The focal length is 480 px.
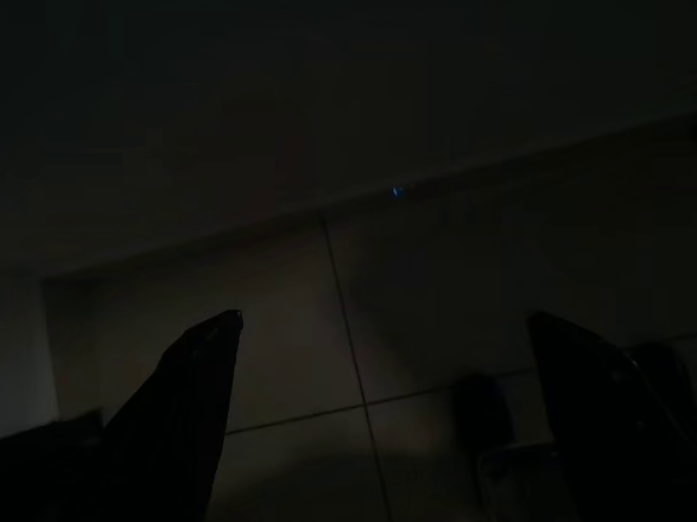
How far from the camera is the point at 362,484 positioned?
0.63 meters

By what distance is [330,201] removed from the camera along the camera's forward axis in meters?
0.59

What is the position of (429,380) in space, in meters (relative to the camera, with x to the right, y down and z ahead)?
(0.109, 0.161, 0.636)

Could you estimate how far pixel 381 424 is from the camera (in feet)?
2.09

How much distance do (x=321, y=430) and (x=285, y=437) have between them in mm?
51

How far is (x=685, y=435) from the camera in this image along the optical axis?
0.216ft

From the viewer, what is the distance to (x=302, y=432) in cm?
65.0

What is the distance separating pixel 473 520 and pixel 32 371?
23.69 inches

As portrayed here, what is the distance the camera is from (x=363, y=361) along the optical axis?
649mm

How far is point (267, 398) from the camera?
2.167 feet

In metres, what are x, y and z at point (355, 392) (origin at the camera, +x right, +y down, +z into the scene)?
(0.010, 0.180, 0.647)

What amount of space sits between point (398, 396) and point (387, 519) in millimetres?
164

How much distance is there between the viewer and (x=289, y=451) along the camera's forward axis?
2.132 feet

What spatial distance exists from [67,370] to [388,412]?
0.45m

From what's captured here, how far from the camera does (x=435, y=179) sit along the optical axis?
1.942ft

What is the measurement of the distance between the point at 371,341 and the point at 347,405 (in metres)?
0.09

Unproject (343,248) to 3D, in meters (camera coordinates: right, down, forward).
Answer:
(-0.006, -0.017, 0.672)

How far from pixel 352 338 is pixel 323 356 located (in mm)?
47
